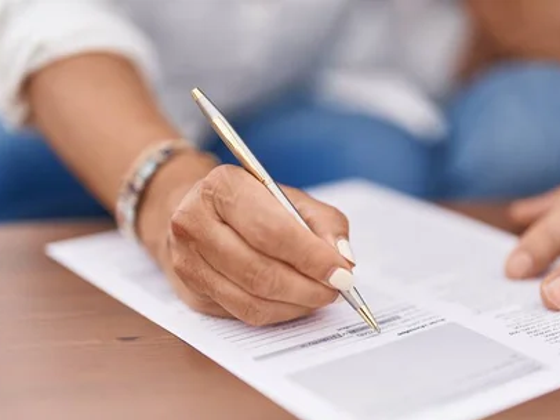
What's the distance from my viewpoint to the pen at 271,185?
71.5 cm.
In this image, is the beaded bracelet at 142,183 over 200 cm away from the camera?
Nope.
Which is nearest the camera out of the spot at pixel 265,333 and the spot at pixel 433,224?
The spot at pixel 265,333.
